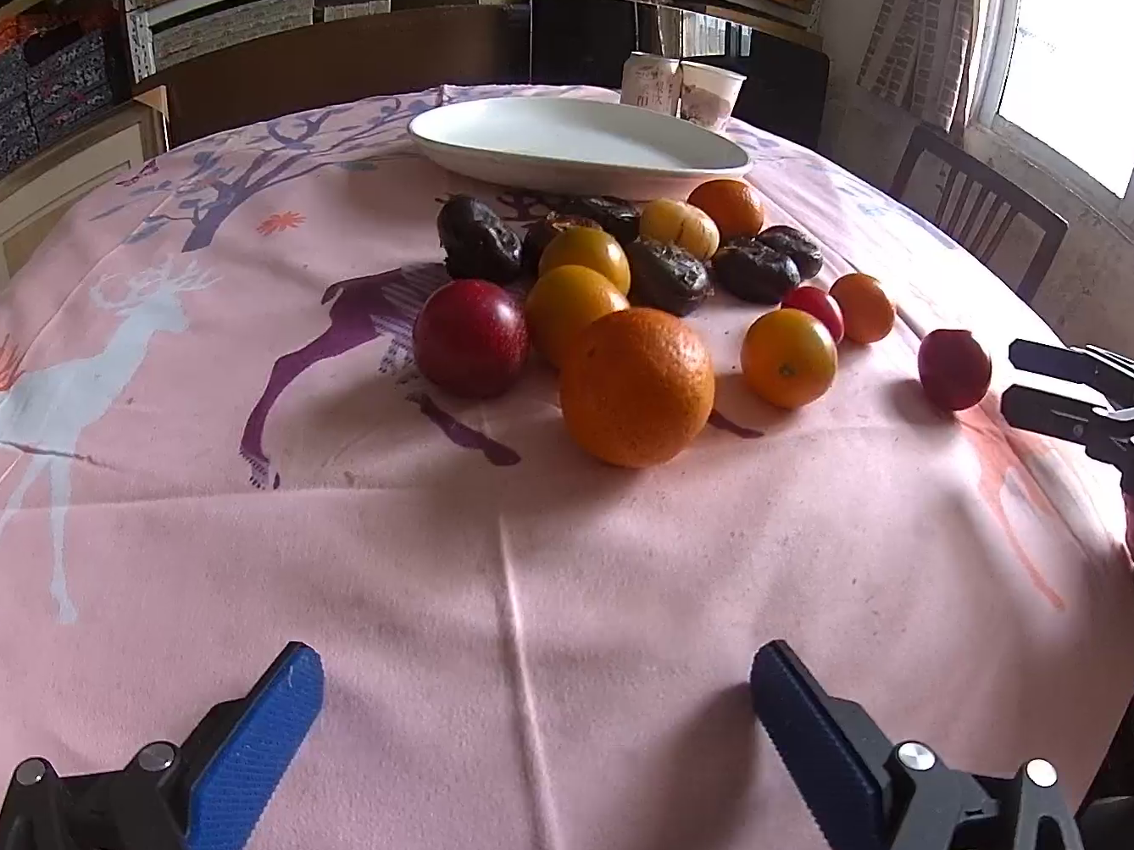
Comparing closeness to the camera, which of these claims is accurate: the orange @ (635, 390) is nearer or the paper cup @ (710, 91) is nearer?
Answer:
the orange is nearer
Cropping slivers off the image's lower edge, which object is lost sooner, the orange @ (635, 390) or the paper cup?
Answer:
the orange
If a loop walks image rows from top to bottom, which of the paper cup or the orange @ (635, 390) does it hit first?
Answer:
the paper cup
